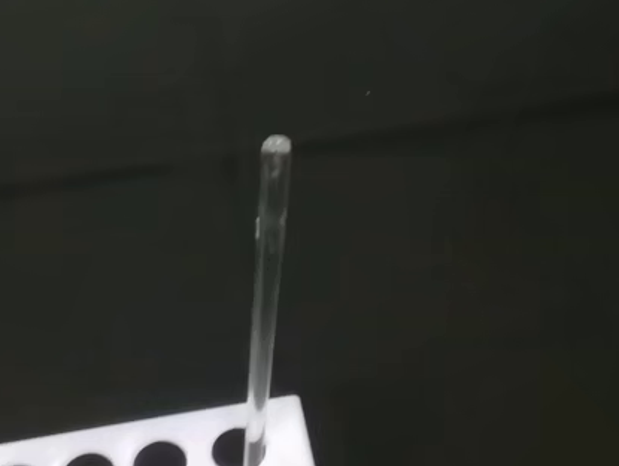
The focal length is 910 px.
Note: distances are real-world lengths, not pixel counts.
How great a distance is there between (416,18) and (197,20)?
0.552ft

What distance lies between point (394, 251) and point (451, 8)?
0.255m

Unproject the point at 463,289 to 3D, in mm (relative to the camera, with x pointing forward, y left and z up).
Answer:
(526, -87, -32)

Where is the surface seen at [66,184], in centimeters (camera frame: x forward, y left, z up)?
(58.2, 15.7, 3.1)

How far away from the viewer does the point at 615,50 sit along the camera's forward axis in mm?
675

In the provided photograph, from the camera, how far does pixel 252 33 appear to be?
0.691m

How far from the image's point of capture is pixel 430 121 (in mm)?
624

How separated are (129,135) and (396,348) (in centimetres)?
24.3

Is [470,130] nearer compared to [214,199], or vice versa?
[214,199]

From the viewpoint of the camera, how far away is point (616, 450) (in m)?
0.459

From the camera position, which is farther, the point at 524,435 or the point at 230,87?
the point at 230,87

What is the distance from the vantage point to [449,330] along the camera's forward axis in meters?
0.507

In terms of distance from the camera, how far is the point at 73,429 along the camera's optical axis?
0.463 m

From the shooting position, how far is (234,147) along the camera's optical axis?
60.6cm

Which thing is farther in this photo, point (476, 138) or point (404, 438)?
point (476, 138)

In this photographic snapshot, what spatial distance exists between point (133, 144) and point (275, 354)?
19.7 centimetres

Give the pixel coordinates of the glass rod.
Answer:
[264, 305]

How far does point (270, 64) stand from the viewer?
2.182ft
